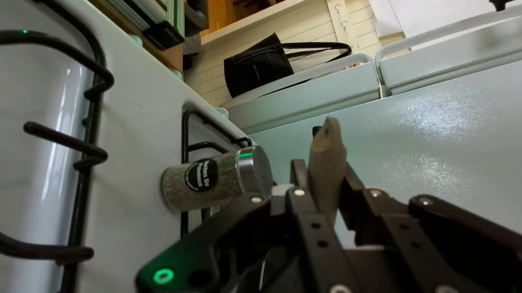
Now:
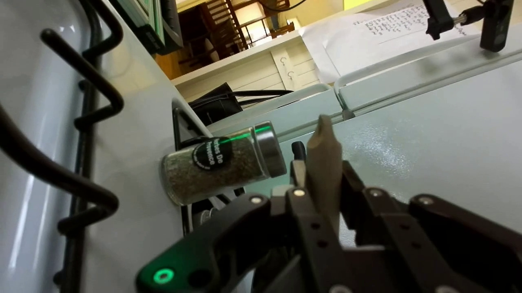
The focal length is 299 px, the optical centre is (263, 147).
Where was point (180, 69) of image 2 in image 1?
[234, 11]
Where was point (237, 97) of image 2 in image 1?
[285, 50]
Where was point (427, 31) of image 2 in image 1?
[490, 0]
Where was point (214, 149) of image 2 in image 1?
[202, 172]
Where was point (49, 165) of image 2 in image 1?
[25, 251]
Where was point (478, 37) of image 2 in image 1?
out of view
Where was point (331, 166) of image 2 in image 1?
moved
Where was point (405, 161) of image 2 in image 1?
[439, 149]
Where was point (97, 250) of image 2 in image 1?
[90, 274]
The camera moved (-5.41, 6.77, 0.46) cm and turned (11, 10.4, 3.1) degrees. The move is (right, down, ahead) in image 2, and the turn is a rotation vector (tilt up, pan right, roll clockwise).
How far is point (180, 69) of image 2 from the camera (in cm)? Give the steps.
Same point in image 1: (234, 11)
Lens distortion: small
Without the rotation = (234, 11) rotated by (-11, -10.4, -3.1) degrees = (176, 75)
Parallax in y = 75 - 69 = 6 px, too small to triangulate
Estimated depth ≈ 355.1 cm
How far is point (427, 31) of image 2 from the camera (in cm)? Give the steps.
Same point in image 1: (490, 0)
Lens distortion: small
Without the rotation = (490, 0) rotated by (-11, -10.4, -3.1) degrees = (397, 68)
Parallax in y = 68 - 31 = 37 px
Pixels from centre = 68 - 147 = -79 px
Depth = (focal length · move down - pixels from centre · move ahead) / parallax = (299 · 6.77 - (-79) · 0.46) / 37 = (2024.23 - (-36.34)) / 37 = 2060.57 / 37 = 55.7 cm
